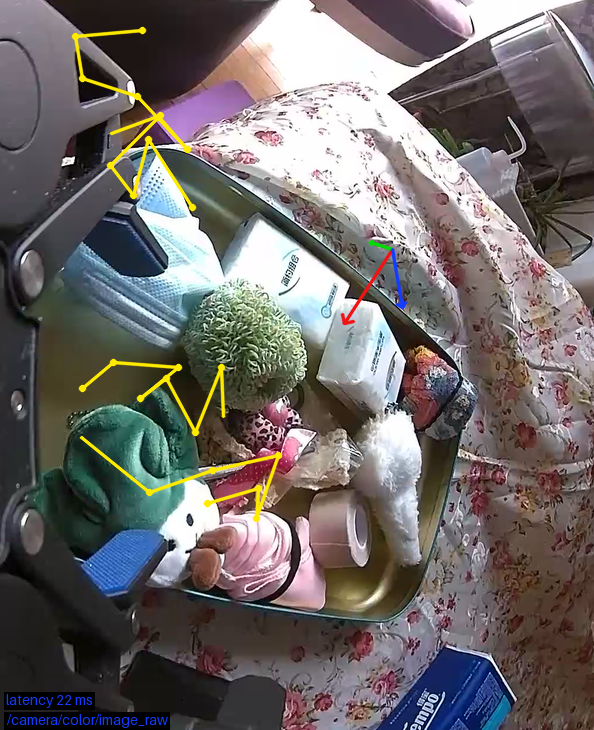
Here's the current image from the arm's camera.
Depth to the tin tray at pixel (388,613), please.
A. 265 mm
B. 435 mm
A. 265 mm
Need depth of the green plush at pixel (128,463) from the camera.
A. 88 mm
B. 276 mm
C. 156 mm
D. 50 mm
C. 156 mm
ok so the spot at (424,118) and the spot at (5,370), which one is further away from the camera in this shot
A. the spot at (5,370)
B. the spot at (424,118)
B. the spot at (424,118)
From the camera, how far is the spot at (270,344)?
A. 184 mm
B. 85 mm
A. 184 mm
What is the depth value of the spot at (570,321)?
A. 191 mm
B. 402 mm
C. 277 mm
B. 402 mm
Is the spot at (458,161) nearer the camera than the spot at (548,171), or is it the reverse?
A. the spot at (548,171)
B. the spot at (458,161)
B. the spot at (458,161)
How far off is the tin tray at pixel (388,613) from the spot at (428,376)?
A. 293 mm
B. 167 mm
B. 167 mm
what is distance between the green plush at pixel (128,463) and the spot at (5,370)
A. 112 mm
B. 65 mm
A. 112 mm
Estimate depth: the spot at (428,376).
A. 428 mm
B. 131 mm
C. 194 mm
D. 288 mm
D. 288 mm
